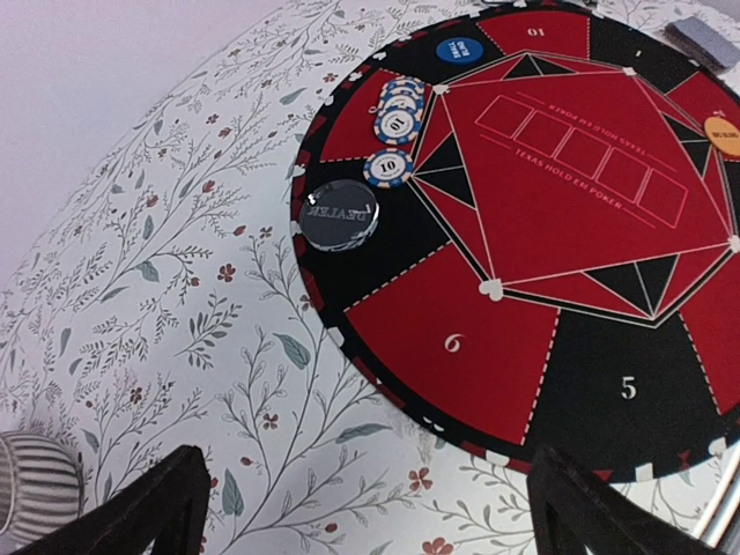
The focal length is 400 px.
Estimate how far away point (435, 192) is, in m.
0.287
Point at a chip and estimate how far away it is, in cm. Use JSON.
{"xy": [389, 168], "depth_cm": 30.4}
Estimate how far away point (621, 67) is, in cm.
30.7
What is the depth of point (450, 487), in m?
0.201
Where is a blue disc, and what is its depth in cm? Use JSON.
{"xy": [460, 51], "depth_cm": 35.6}
